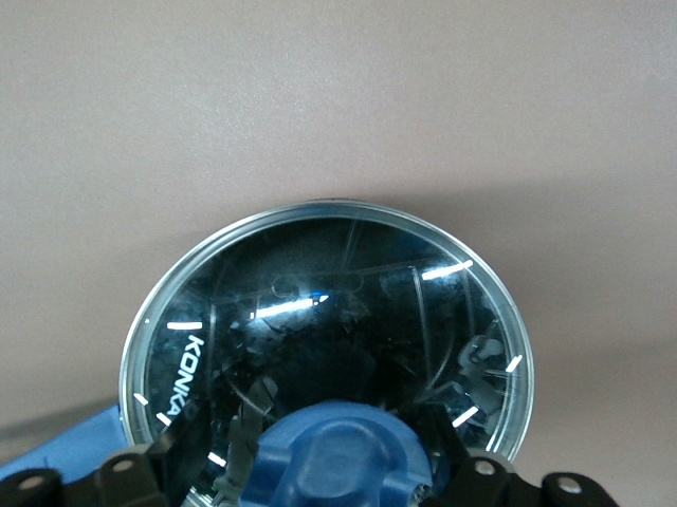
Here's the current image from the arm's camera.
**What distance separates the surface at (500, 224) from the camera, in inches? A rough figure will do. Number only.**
10

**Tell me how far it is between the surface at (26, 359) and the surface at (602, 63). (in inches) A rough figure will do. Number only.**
15

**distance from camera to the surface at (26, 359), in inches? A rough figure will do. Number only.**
10

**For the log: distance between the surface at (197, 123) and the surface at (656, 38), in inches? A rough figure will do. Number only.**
10

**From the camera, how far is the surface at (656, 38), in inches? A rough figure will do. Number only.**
9

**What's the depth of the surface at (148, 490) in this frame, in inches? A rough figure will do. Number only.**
4

